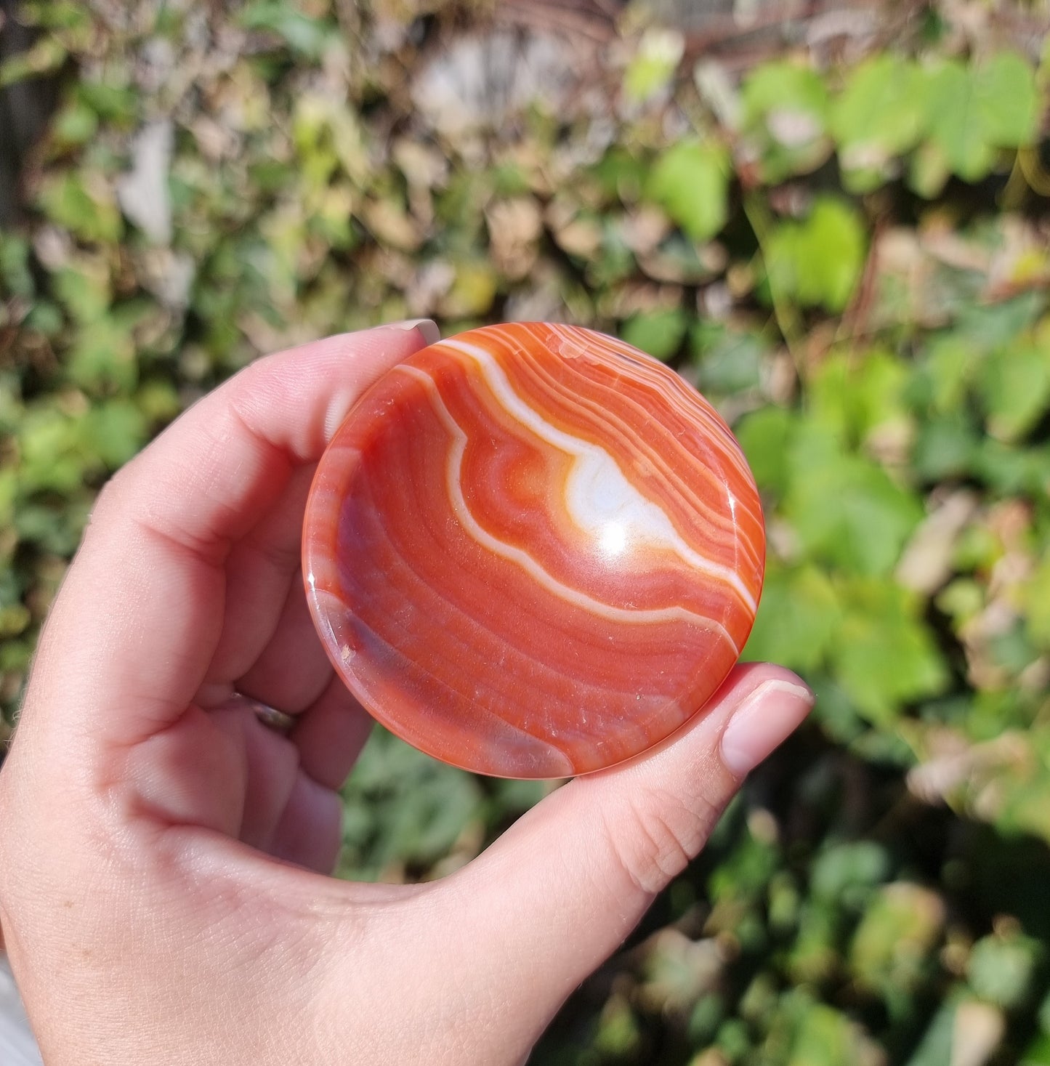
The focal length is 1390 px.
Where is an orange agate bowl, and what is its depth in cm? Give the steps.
Pixel: (533, 550)
Opposite edges: (306, 518), (760, 582)
Span in the image = sqrt((760 - 306)^2 + (582 - 518)^2) = 458 px
Actual span: about 6.1 cm
Depth = focal length * actual span / span in the image = 1390 * 6.1 / 458 = 18.5 cm
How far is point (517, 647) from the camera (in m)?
0.183
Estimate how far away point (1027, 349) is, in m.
0.222
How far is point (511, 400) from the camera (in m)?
0.190
